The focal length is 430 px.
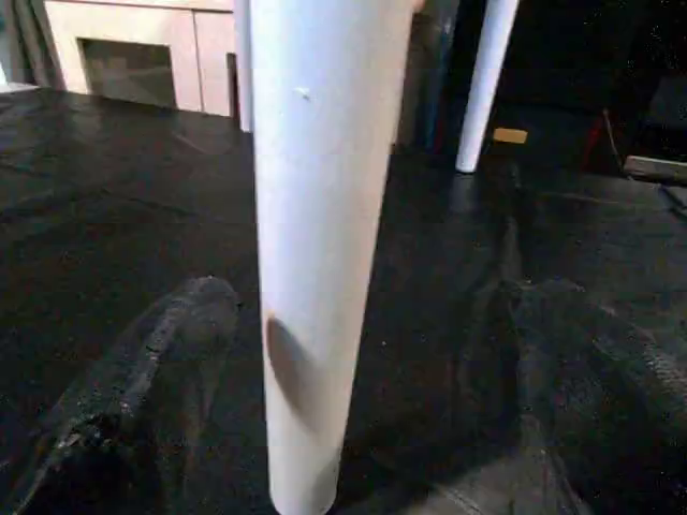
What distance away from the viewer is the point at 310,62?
76 millimetres

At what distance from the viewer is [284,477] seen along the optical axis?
136 millimetres

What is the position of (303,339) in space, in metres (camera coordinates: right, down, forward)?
(-0.010, 0.020, 0.106)

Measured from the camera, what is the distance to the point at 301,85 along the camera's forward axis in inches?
3.08

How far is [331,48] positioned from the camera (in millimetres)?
75

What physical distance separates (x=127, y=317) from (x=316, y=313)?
0.185m

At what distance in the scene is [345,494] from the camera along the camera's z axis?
0.153 metres

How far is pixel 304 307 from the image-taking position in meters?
0.101

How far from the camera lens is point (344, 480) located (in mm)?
158

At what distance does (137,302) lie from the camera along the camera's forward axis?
10.07 inches

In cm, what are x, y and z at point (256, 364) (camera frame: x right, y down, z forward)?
(-4.4, 5.1, 21.0)
